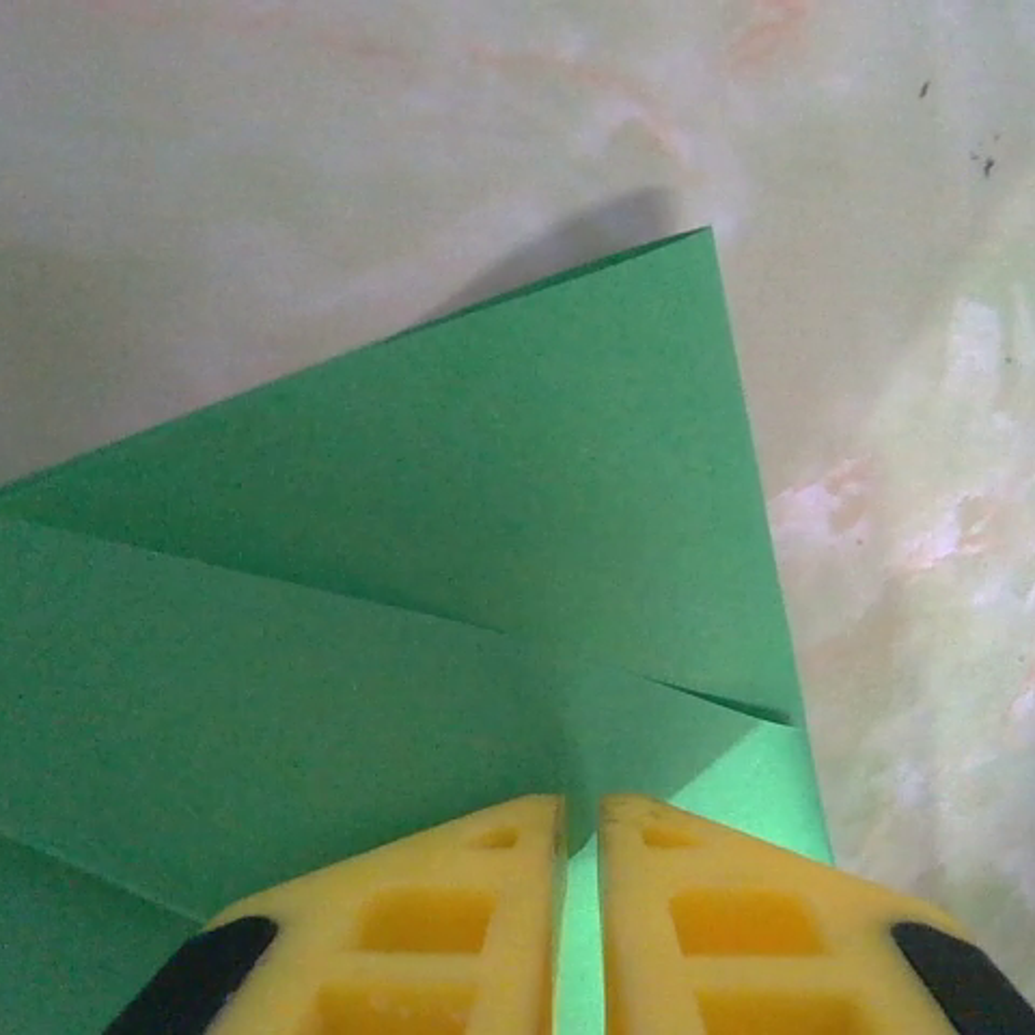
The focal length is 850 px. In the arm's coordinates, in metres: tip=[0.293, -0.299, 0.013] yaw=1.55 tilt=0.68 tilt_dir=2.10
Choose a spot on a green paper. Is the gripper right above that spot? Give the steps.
Green paper: pixel (529, 464)
Going straight down, the gripper lands at: (579, 781)
Gap right in the picture: about -0.009 m
Gap up in the picture: about 0.037 m
Picture right, in the arm's axes = (cos(yaw), sin(yaw)) = (cos(1.55), sin(1.55)) = (0.021, 1.000)
Picture up, in the arm's axes = (-sin(yaw), cos(yaw)) = (-1.000, 0.021)
Move = gap right * picture right + gap up * picture up = -0.009 * (0.021, 1.000) + 0.037 * (-1.000, 0.021) = (-0.037, -0.008) m
Goal = tip + move = (0.293, -0.299) + (-0.037, -0.008) = (0.256, -0.307) m
Length of the move = sqrt((-0.037)^2 + (-0.008)^2) = 0.038 m
Lined up (within 0.02 m)? 0.038 >= 0.02, so no
